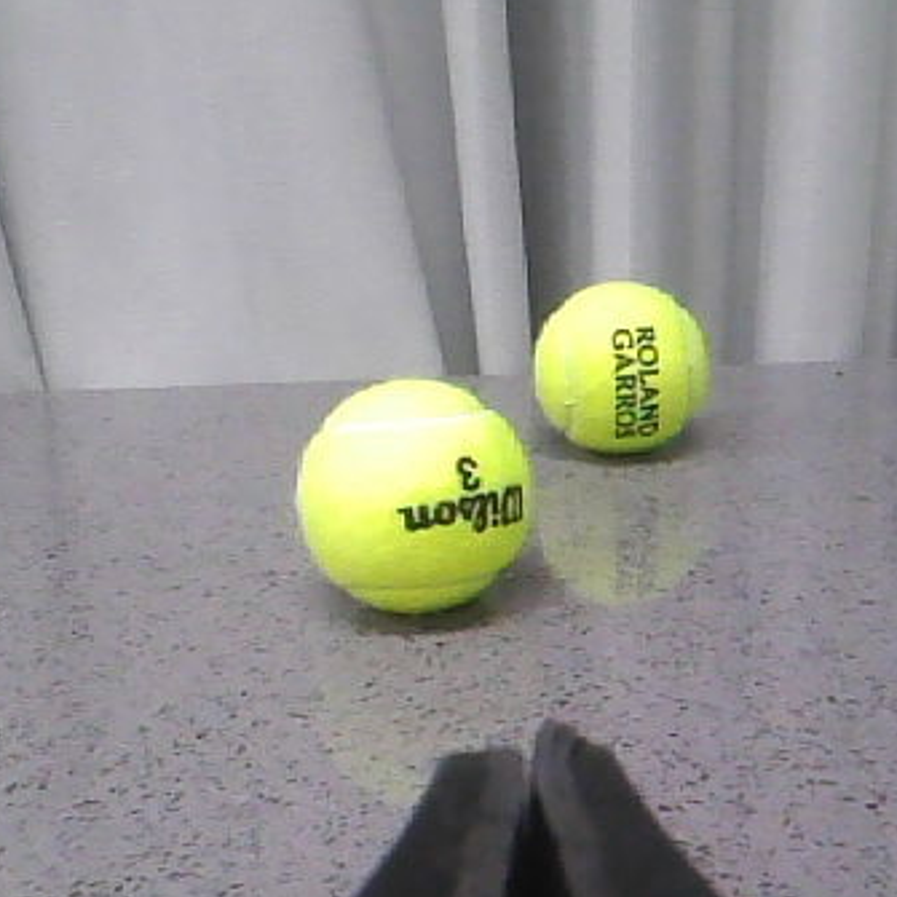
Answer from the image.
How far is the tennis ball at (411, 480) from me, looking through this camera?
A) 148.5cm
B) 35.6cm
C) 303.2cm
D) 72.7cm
B)
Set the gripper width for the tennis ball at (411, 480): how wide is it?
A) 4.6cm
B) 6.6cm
B)
